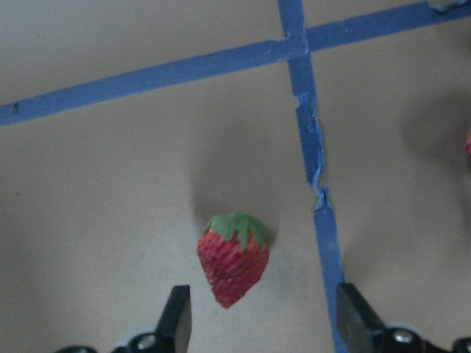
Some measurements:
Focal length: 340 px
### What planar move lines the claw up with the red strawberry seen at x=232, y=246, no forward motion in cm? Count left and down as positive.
[+1.4, -2.8]

